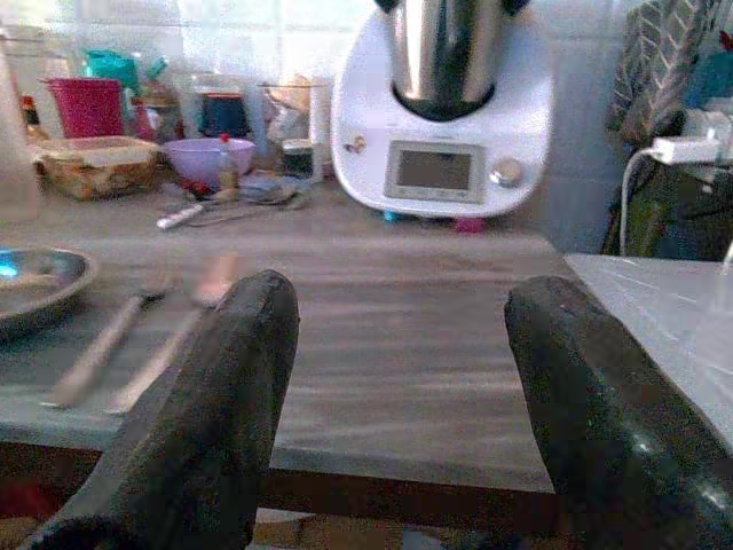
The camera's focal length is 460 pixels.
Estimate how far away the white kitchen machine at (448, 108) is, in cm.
59.9
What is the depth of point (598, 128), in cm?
76.2
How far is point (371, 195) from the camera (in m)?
0.581
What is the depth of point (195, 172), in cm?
68.6
